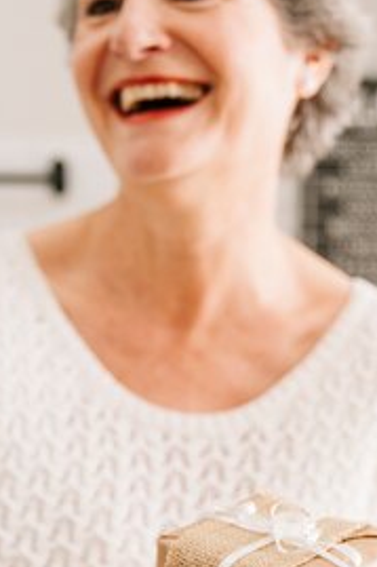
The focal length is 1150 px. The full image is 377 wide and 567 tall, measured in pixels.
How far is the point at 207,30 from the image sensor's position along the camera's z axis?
3.39ft

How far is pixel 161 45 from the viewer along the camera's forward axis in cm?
102

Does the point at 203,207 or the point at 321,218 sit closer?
the point at 203,207

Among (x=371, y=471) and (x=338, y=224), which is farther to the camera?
(x=338, y=224)

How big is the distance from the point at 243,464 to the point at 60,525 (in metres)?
0.17

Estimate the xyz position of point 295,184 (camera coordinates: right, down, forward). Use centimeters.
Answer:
(17, -16, 186)

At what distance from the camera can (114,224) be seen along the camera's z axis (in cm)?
111

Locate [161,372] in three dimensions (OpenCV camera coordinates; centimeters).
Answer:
(-3, 8, 107)

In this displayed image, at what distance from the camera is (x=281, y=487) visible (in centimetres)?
99

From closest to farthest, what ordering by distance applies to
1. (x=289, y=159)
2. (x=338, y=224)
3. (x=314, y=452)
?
(x=314, y=452) → (x=289, y=159) → (x=338, y=224)

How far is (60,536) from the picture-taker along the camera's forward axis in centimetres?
98

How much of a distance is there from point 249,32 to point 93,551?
484 mm

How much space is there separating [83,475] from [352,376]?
26 centimetres

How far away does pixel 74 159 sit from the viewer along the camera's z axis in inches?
73.5

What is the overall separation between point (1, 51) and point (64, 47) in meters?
0.10

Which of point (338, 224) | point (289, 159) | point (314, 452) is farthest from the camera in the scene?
point (338, 224)

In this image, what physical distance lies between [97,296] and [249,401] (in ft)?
0.61

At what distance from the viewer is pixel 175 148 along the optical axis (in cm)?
101

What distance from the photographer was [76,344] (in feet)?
3.49

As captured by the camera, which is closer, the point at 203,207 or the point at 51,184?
the point at 203,207

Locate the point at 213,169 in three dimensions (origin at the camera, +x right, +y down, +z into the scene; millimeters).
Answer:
(23, -102, 1045)

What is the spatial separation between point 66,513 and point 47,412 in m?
0.09

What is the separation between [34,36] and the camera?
185 centimetres
